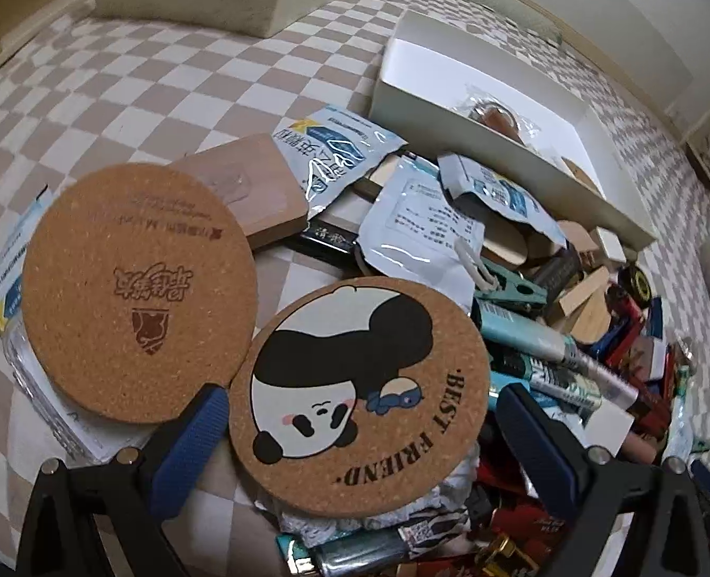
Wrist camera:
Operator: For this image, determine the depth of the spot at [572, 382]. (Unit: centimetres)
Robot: 14.6cm
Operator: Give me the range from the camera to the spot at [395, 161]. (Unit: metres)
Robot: 0.195m
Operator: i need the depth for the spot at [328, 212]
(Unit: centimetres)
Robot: 18.0cm
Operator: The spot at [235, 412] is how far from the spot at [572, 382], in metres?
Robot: 0.170m
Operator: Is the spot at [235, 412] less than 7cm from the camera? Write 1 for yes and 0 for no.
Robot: 0
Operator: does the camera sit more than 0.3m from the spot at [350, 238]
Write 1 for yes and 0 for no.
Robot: 0
